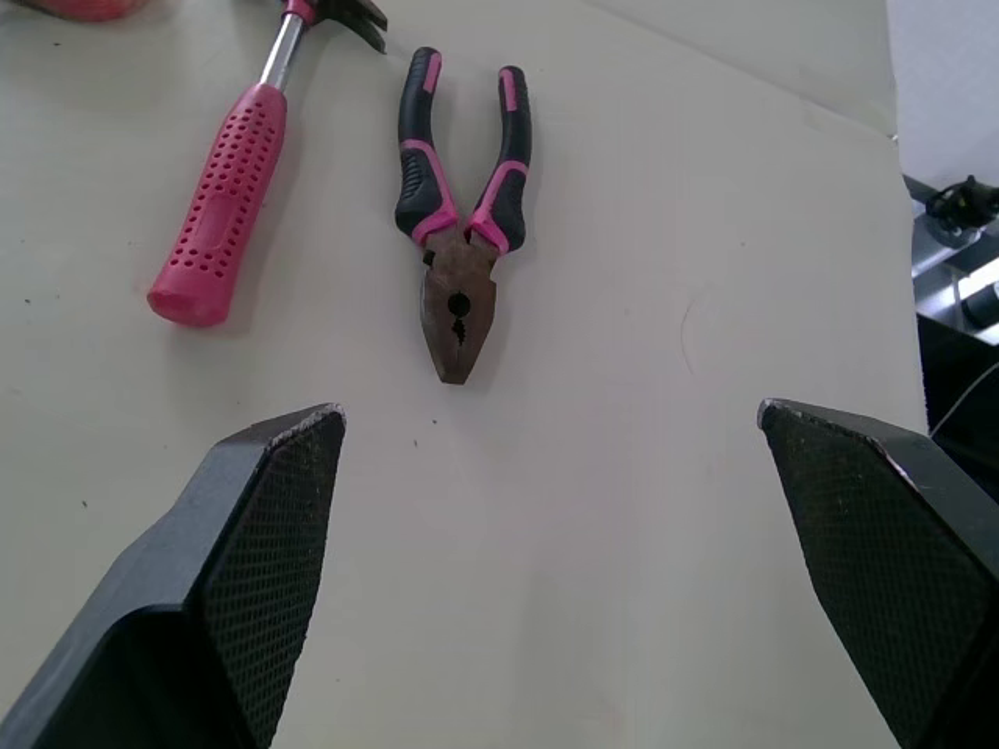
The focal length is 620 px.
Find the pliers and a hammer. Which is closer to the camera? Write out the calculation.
Pliers: at (459, 256), depth ≈ 22.1 cm
Hammer: at (192, 292), depth ≈ 19.4 cm
Depths: 19.4 < 22.1
Closer: hammer
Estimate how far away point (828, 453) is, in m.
0.08
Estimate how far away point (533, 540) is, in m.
0.20
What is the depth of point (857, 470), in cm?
7.6
